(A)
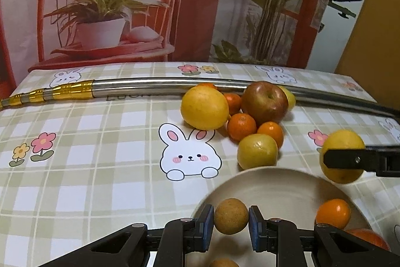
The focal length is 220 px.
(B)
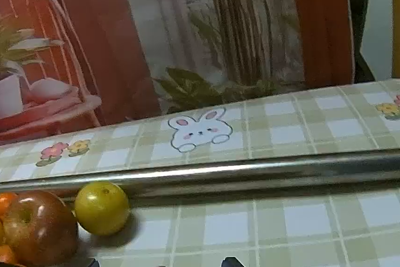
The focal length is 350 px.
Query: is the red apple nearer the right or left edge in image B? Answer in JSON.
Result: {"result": "left"}
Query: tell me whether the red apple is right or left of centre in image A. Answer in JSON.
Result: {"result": "right"}
